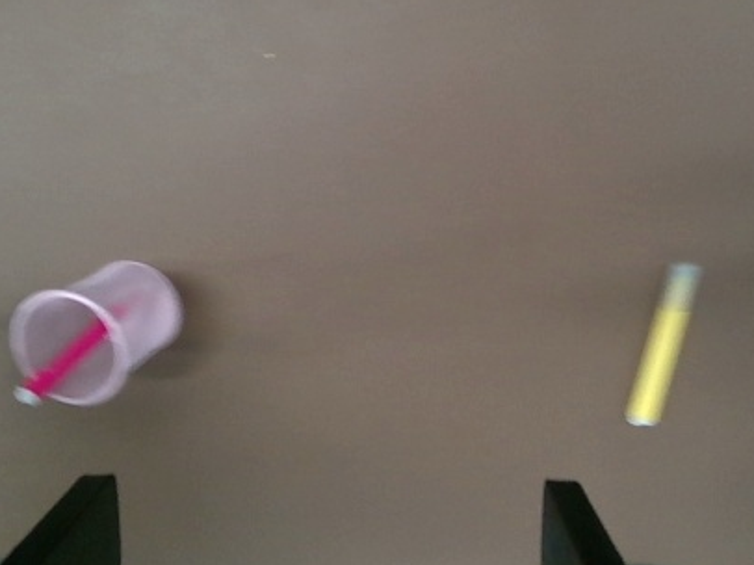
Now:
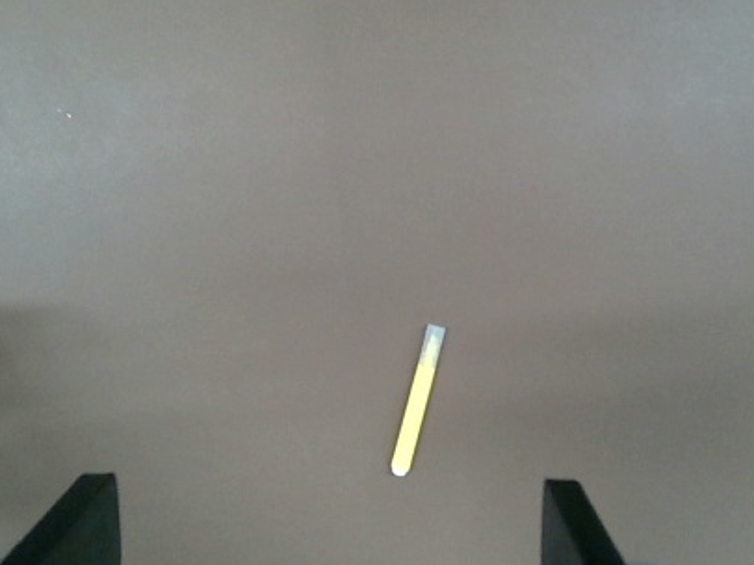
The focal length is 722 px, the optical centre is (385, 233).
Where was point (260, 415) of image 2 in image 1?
[488, 360]
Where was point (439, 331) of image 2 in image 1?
[688, 271]
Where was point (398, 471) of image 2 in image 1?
[641, 420]
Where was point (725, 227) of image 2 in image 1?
out of view
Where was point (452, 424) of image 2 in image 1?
[703, 372]
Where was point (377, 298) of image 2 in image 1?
[615, 235]
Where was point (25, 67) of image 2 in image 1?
[220, 8]
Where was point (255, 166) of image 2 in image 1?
[470, 94]
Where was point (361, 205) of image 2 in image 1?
[593, 130]
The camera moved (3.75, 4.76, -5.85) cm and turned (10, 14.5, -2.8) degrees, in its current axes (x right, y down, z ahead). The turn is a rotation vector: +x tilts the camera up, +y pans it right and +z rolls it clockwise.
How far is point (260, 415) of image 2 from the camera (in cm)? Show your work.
Same point in image 1: (488, 360)
Lens distortion: small
Corrected for the turn = (488, 360) rotated by (-10, -14.5, 2.8) degrees = (295, 496)
Parallax in y = 496 − 415 = 81 px
Pixels from centre = 496 − 233 = 263 px
Depth = (focal length × move down − pixels from centre × move ahead) / parallax = (722 × 4.76 − 263 × (-5.85)) / 81 = (3436.72 − (-1538.55)) / 81 = 4975.27 / 81 = 61.4 cm
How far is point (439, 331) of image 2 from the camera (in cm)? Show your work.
Same point in image 1: (688, 271)
Lens distortion: small
Corrected for the turn = (688, 271) rotated by (-10, -14.5, 2.8) degrees = (489, 403)
Parallax in y = 403 − 331 = 72 px
Pixels from centre = 403 − 233 = 170 px
Depth = (focal length × move down − pixels from centre × move ahead) / parallax = (722 × 4.76 − 170 × (-5.85)) / 72 = (3436.72 − (-994.5)) / 72 = 4431.22 / 72 = 61.5 cm
